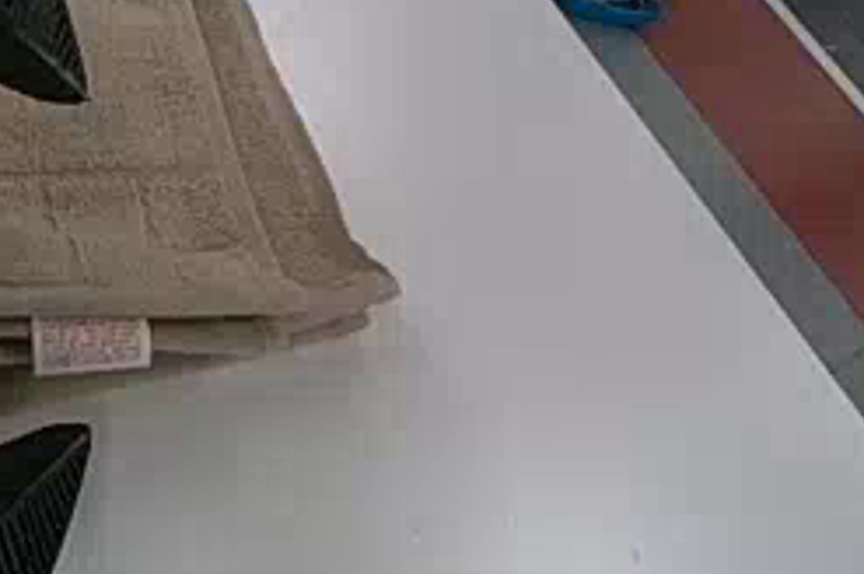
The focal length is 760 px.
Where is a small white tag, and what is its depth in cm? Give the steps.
Pixel: (82, 344)
Edges: (33, 348), (148, 348)
Apparent size = 148 - 33 = 115 px
Actual size ≈ 2.8 cm
Depth = focal length · actual size / apparent size = 760 · 2.8 / 115 = 18.5 cm
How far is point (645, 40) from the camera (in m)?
2.159
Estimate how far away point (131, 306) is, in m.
0.205
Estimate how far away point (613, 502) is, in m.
0.263
